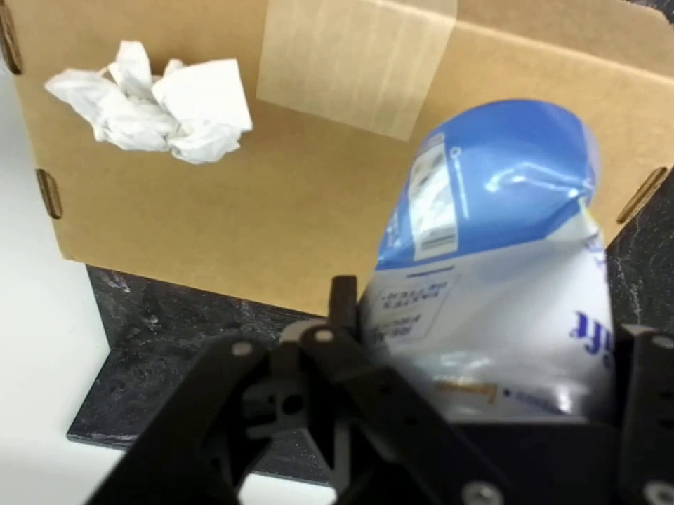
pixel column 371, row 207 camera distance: 11.0 inches.
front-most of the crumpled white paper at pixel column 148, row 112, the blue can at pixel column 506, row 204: The blue can.
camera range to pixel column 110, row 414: 20.7 inches.
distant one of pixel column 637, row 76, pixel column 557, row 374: Pixel column 637, row 76.
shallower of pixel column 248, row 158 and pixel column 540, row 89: Pixel column 540, row 89.
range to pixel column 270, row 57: 8.9 inches.
